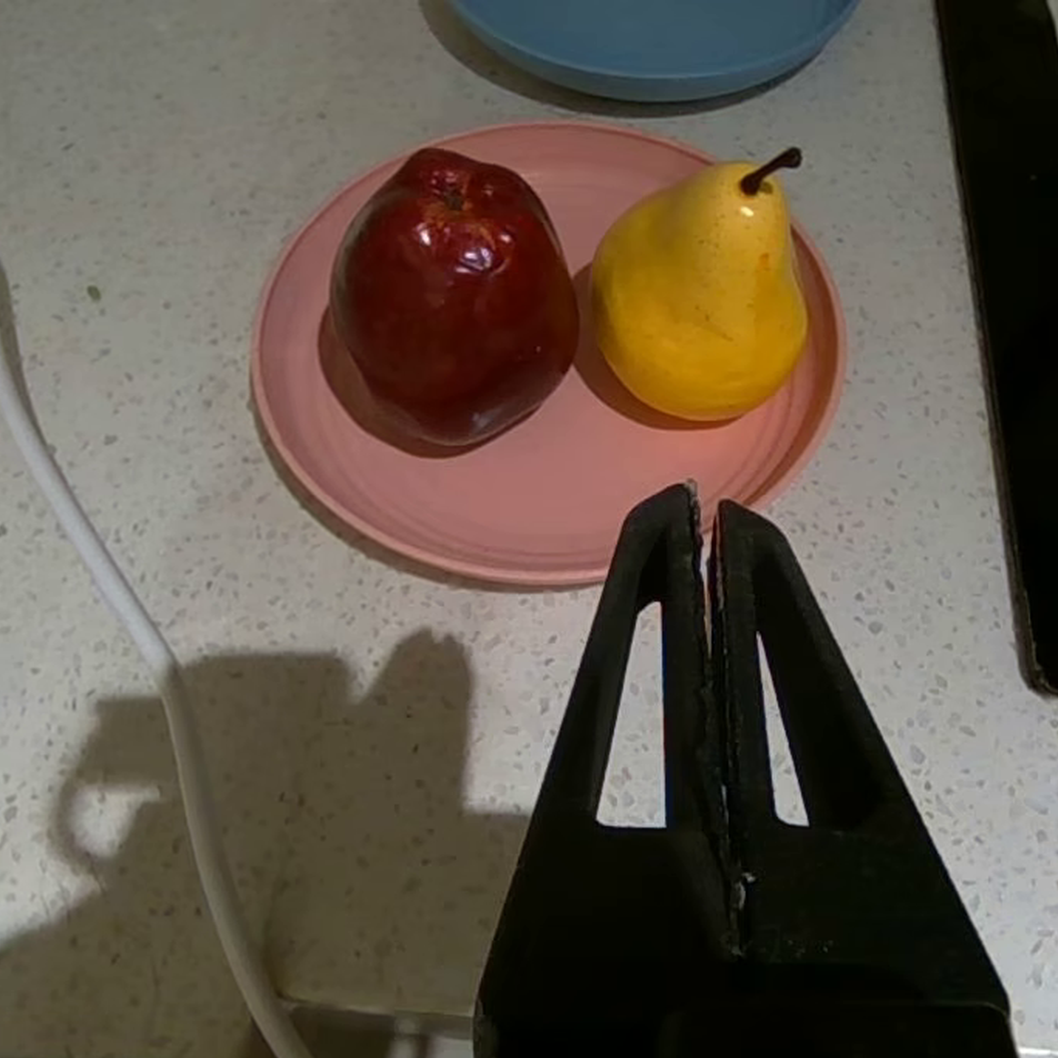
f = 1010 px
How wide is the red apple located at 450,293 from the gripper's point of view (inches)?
My estimate is 2.7 in.
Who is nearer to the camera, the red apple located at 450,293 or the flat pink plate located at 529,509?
I'd say the red apple.
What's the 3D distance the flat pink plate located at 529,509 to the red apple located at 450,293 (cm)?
Straight line: 7.8 cm.
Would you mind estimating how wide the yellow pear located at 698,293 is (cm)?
I'd say 6.4 cm.
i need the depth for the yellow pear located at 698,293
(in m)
0.293 m or so.
